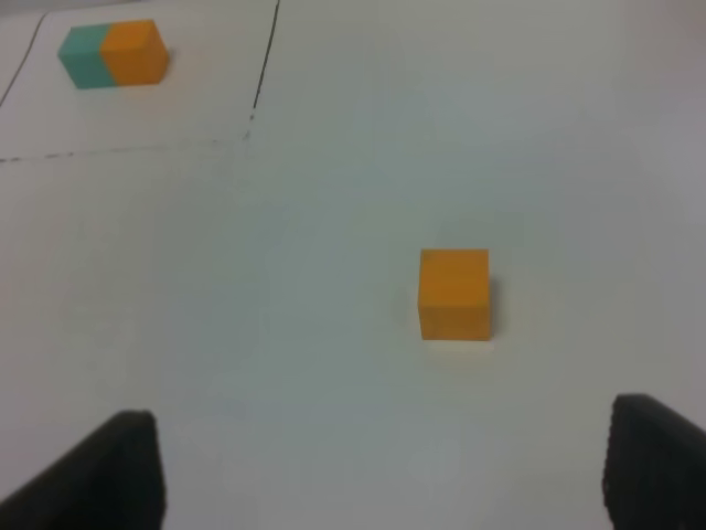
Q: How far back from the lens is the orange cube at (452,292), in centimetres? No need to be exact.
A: 38 centimetres
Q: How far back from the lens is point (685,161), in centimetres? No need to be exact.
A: 46 centimetres
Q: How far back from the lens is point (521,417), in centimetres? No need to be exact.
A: 36 centimetres
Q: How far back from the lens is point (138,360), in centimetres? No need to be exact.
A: 42 centimetres
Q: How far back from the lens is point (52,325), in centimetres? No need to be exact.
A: 45 centimetres
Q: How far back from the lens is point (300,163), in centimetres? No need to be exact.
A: 51 centimetres
